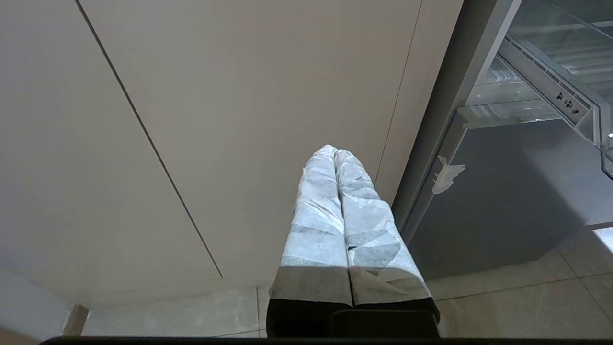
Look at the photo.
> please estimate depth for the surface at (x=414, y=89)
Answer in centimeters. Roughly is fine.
~56 cm
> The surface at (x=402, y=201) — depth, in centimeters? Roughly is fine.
~83 cm
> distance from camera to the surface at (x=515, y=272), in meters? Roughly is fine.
~1.14 m
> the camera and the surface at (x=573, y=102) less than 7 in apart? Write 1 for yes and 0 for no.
0
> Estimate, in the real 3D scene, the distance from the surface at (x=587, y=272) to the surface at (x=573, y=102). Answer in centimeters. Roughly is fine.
~107 cm
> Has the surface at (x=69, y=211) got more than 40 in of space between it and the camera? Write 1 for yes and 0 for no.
0
